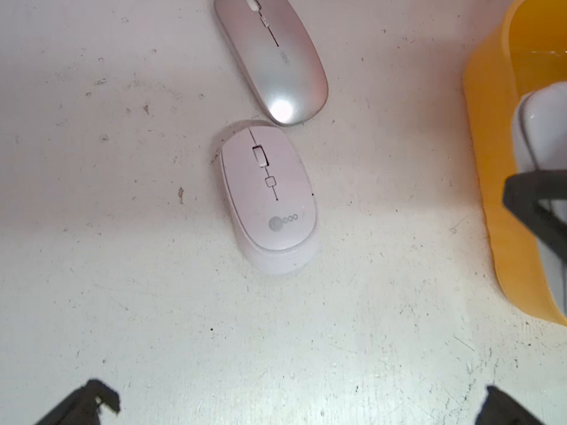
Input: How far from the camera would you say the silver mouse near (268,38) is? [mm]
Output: From the lens, the silver mouse near (268,38) is about 295 millimeters away.
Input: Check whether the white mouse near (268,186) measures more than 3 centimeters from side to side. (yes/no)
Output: Yes
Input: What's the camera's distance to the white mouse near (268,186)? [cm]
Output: The white mouse near (268,186) is at a depth of 26.4 centimeters.
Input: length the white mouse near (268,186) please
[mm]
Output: Measured end to end, the white mouse near (268,186) is approximately 99 millimeters.
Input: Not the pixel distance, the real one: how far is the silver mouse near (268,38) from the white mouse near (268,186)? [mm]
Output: The actual distance between the silver mouse near (268,38) and the white mouse near (268,186) is close to 109 millimeters.
